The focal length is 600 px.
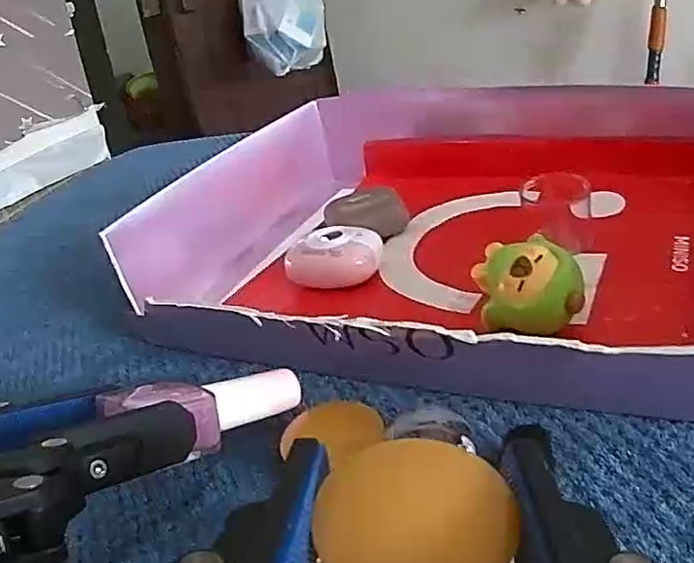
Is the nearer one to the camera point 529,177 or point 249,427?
point 249,427

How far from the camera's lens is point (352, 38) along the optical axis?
1.540m

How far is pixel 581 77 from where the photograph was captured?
4.251 ft

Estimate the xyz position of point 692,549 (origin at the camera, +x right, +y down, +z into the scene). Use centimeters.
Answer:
(10.2, 8.1, 14.5)

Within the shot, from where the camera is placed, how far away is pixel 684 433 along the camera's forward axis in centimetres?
18.3

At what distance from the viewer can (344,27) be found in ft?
5.013

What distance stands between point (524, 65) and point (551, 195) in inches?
44.78

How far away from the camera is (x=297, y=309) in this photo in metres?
0.314

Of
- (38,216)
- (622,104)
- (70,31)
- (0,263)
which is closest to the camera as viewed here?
(622,104)

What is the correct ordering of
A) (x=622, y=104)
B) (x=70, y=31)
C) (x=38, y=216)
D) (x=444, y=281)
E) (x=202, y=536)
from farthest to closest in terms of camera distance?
(x=70, y=31) > (x=38, y=216) > (x=622, y=104) > (x=444, y=281) > (x=202, y=536)

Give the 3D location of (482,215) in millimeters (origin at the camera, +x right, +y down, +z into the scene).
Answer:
(84, -41, 364)

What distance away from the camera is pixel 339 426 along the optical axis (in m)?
0.212

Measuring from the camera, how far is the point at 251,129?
3.618ft

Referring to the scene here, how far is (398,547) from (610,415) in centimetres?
13.9

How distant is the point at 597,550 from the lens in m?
0.078

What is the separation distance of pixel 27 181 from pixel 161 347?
0.629 m

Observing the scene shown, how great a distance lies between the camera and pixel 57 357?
0.336 m

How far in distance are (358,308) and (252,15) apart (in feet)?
2.838

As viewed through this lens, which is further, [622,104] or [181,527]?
[622,104]

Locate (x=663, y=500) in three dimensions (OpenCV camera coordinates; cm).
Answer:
(10.0, 7.0, 16.3)

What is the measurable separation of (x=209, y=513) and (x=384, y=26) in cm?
148.4

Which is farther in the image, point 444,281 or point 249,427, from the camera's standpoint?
point 444,281

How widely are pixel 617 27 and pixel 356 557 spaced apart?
139.9cm
